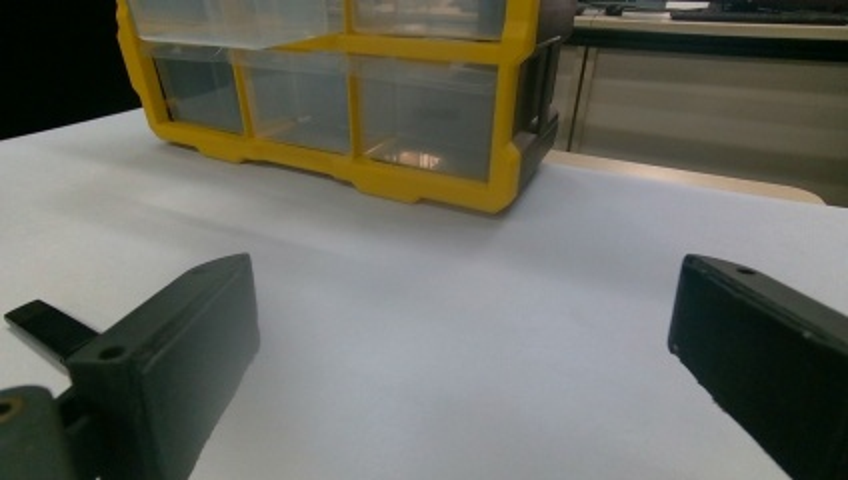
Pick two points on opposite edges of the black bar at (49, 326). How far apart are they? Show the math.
Actual span ≈ 1.6 cm
Edge pixels: (39, 340), (61, 312)
Apparent span = sqrt((61 - 39)^2 + (340 - 312)^2) = 36 px
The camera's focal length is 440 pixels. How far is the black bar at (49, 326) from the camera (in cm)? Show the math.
Depth = focal length * actual span / apparent span = 440 * 1.6 / 36 = 19.6 cm
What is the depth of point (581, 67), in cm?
133.7
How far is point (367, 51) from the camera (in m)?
0.309
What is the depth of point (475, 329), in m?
0.221
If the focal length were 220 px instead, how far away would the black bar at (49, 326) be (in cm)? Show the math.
Depth = focal length * actual span / apparent span = 220 * 1.6 / 36 = 9.8 cm
